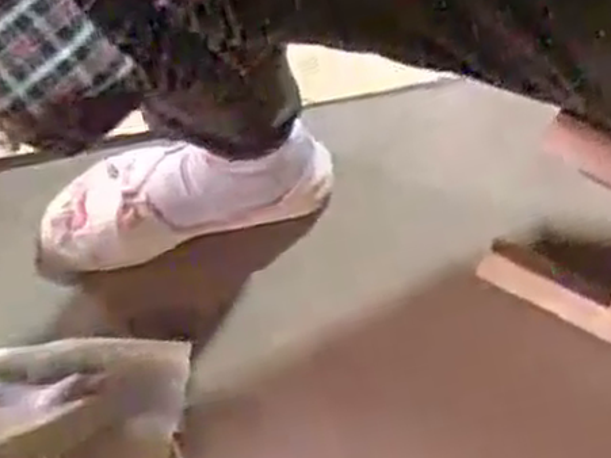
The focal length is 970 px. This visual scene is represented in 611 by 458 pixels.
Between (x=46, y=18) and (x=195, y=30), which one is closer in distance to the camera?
(x=46, y=18)

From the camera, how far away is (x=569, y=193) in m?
0.819

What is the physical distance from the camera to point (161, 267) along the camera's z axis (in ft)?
2.705

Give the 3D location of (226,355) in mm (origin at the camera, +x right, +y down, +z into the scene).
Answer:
(-67, 107, 816)

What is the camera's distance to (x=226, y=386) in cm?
80.9

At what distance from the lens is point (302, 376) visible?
81.8 cm

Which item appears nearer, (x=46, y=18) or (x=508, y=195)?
(x=46, y=18)

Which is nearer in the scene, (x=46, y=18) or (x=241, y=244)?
(x=46, y=18)

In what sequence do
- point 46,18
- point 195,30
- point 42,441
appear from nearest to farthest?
point 46,18 < point 195,30 < point 42,441

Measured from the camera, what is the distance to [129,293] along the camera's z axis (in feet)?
2.701

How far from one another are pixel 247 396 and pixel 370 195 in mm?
202

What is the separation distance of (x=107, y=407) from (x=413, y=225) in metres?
0.299

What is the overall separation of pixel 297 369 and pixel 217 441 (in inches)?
3.53

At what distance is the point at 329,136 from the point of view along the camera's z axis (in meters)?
0.858

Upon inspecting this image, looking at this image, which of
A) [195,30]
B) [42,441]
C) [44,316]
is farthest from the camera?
[44,316]

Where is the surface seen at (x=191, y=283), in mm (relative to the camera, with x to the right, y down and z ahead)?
(-99, 48, 836)

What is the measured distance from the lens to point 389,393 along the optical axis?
32.28 inches

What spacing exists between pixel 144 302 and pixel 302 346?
14.1 centimetres

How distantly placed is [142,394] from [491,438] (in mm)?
291

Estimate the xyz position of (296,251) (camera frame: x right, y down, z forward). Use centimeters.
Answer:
(-0.8, 2.0, 83.9)

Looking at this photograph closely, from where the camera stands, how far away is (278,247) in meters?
0.845

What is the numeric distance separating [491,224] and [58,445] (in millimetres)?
402

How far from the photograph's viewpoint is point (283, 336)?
825mm
